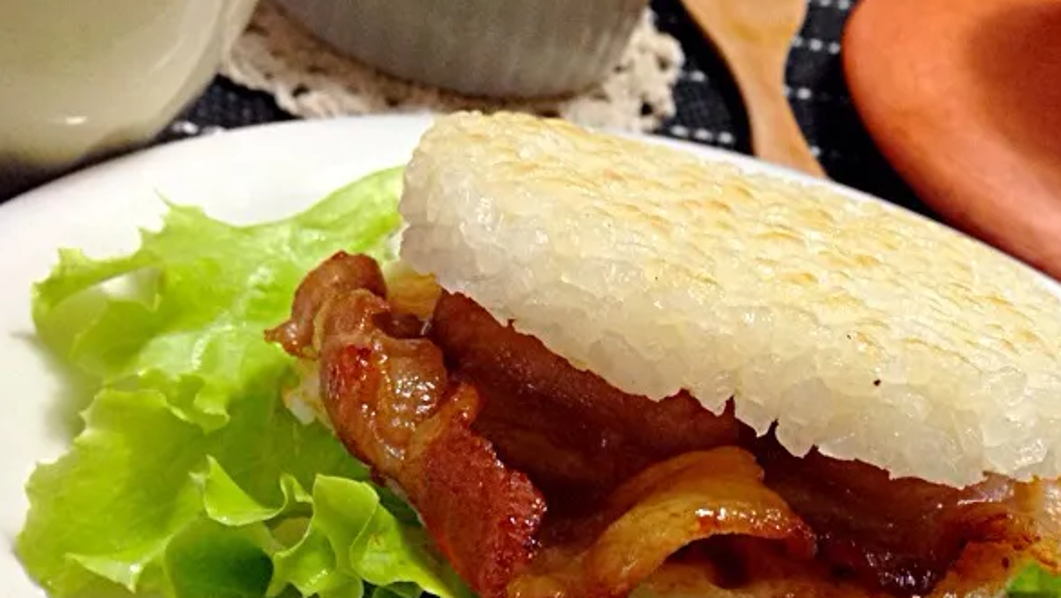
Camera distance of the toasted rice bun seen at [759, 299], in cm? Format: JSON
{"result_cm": 26.6}

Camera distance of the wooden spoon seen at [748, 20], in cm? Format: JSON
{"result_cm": 46.0}

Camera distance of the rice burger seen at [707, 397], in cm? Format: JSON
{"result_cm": 26.4}

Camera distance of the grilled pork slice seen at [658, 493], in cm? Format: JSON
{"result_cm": 27.1}

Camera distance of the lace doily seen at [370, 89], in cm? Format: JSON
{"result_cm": 41.3}

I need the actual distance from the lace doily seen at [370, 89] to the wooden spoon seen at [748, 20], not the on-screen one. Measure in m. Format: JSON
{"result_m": 0.087}

